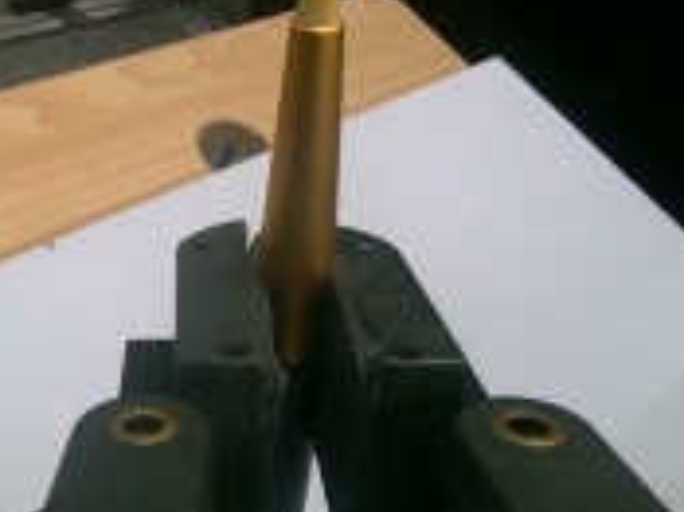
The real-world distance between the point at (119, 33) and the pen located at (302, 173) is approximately 170.6 cm.
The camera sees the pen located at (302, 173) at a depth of 9.4 cm.
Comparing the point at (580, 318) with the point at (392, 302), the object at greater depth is the point at (580, 318).
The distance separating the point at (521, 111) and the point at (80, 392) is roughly 40.5 cm.
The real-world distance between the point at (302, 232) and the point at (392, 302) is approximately 1.3 cm.
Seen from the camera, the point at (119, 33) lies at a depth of 168.0 cm.
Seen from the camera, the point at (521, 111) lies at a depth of 62.1 cm.
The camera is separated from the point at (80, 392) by 32.0 cm.
